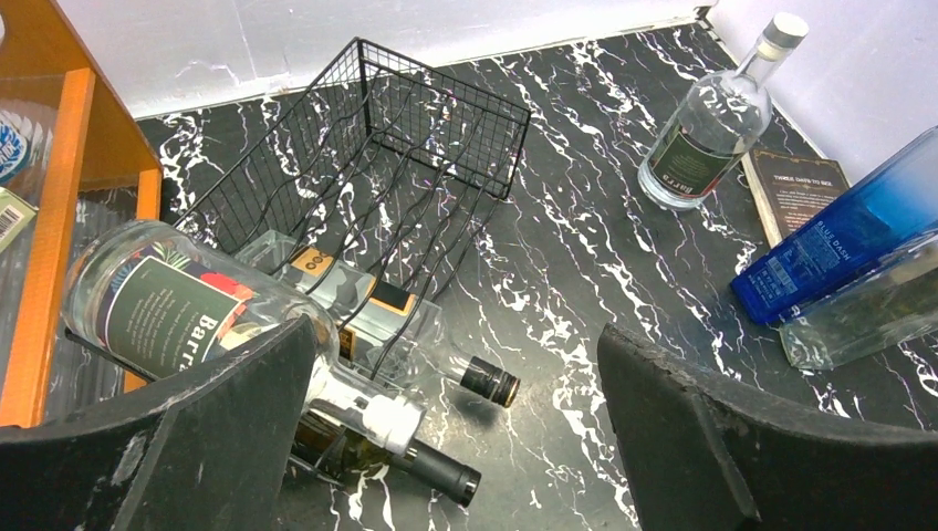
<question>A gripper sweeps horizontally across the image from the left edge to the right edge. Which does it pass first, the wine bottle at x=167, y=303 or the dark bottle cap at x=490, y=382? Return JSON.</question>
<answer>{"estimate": "the wine bottle"}</answer>
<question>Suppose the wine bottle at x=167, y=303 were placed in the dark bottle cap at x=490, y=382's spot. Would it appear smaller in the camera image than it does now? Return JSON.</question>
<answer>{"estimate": "yes"}</answer>
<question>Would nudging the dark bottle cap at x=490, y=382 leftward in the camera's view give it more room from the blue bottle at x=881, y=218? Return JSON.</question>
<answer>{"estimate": "yes"}</answer>
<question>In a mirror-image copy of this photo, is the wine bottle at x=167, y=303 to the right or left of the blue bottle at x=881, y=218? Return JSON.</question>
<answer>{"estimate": "right"}</answer>
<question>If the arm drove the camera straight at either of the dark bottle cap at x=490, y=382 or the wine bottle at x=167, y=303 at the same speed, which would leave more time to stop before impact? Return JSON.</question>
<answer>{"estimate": "the dark bottle cap"}</answer>
